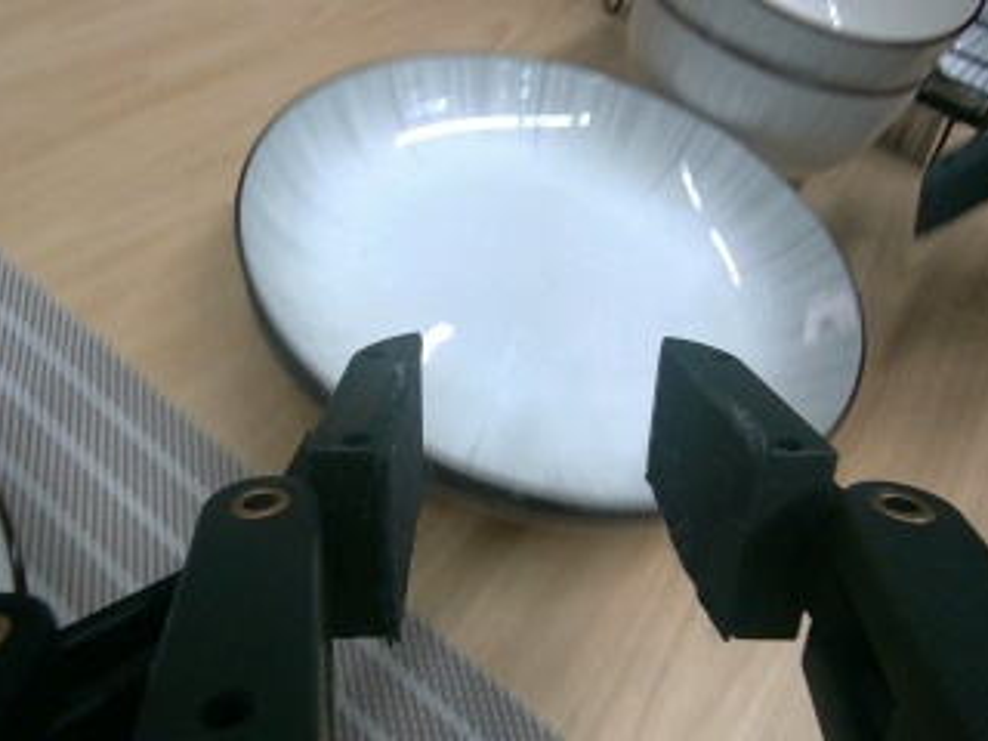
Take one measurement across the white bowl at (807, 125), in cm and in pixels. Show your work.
Real size ≈ 9.3 cm
Edges: (638, 57), (874, 139)
Size in the image = √((874 - 638)² + (139 - 57)²) = 250 px
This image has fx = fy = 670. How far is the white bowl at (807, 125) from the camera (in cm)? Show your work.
Distance = focal length · real size / size in the image = 670 · 9.3 / 250 = 24.9 cm
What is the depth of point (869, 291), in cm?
26.2
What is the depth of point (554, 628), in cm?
16.3
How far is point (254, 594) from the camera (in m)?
0.06
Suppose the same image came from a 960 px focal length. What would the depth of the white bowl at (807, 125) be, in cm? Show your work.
Distance = focal length · real size / size in the image = 960 · 9.3 / 250 = 35.7 cm
